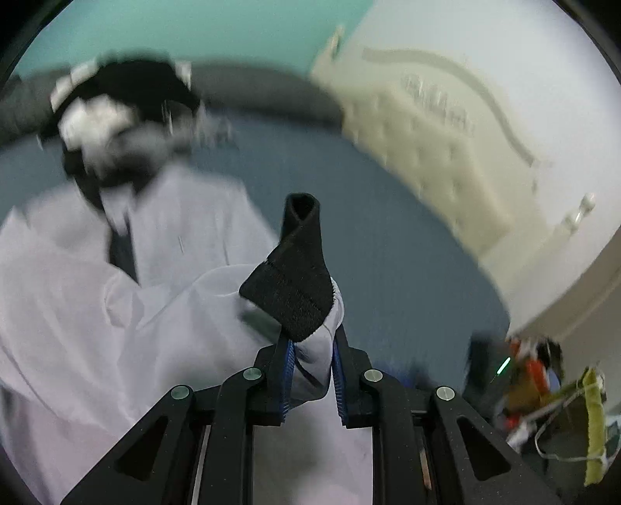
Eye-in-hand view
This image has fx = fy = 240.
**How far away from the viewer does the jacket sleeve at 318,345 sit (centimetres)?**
about 10 centimetres

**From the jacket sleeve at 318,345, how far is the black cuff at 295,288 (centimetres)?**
about 3 centimetres

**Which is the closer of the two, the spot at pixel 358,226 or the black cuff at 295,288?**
the black cuff at 295,288

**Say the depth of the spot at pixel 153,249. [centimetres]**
about 26 centimetres

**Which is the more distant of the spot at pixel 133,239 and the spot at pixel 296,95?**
the spot at pixel 296,95

